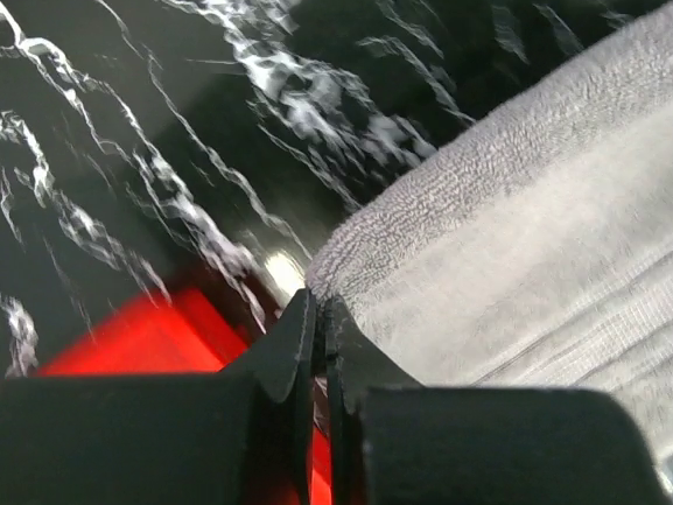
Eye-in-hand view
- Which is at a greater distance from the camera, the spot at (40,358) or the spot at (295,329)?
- the spot at (40,358)
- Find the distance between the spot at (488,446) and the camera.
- 3.1 centimetres
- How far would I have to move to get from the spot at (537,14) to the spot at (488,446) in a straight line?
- 30.8 centimetres
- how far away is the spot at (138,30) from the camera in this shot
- 27.3 centimetres
